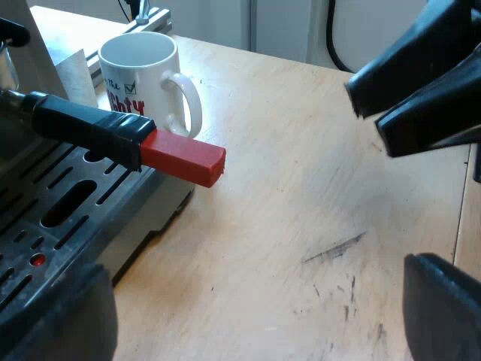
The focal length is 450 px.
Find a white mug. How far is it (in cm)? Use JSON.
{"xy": [143, 79], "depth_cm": 45.4}
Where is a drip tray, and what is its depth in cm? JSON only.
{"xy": [52, 199], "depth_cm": 36.4}
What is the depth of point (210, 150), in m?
0.260
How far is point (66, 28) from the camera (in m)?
0.722
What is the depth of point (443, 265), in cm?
10.7
